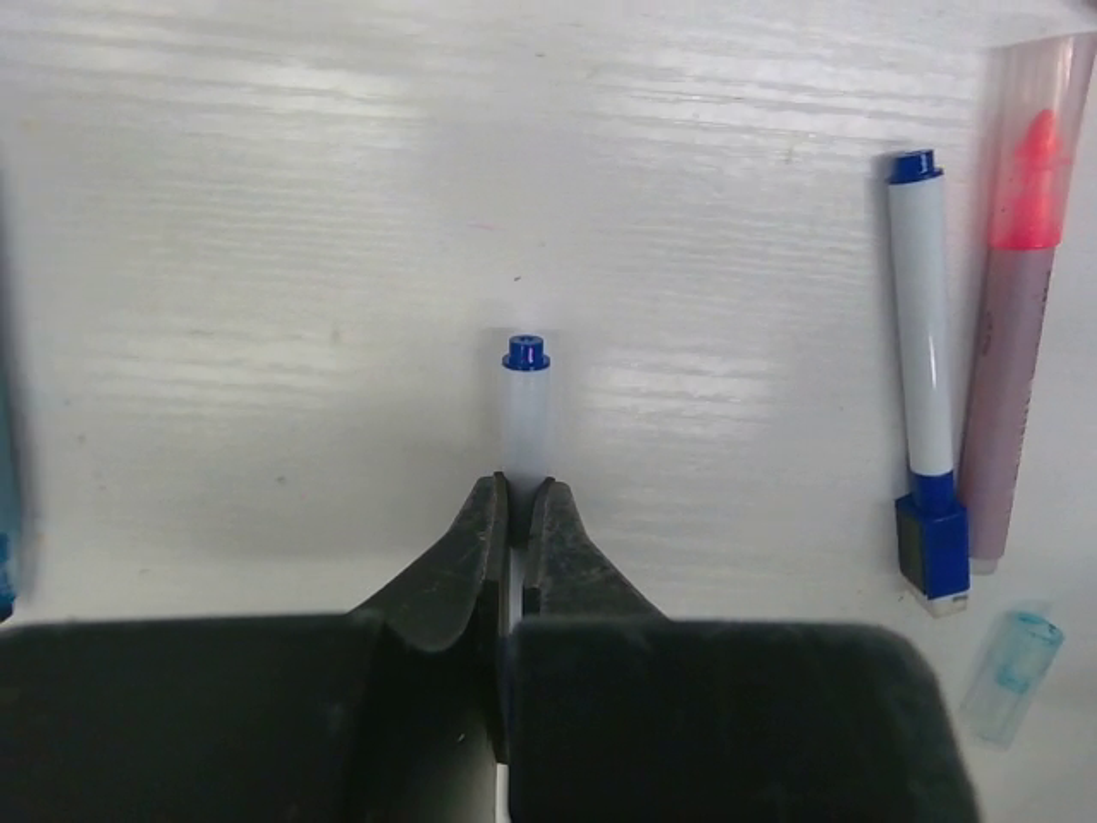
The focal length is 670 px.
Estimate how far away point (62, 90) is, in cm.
12.0
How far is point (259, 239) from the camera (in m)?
0.13
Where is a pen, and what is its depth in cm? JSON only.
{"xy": [931, 522], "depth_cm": 15.5}
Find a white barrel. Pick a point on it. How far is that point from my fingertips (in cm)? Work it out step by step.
Where the fingertips would meet: pixel (527, 494), depth ≈ 14.9 cm
White barrel: pixel (916, 196), depth ≈ 13.3 cm
Forward = object depth − fingertip depth = 13.3 − 14.9 = -1.6 cm
Right of the fingertips ≈ 7.8 cm
Down from the fingertips ≈ -6.1 cm
Distance = √(forward² + right² + down²) = √((-1.6)² + 7.8² + (-6.1)²) = 10.0 cm
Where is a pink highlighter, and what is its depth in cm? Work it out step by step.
Pixel: (1046, 86)
Edges: (967, 507), (1053, 38)
Apparent size = √((1053 − 967)² + (507 − 38)²) = 477 px
Physical size ≈ 9.8 cm
Distance from the camera = focal length × physical size / apparent size = 670 × 9.8 / 477 = 13.8 cm
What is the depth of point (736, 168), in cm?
13.3
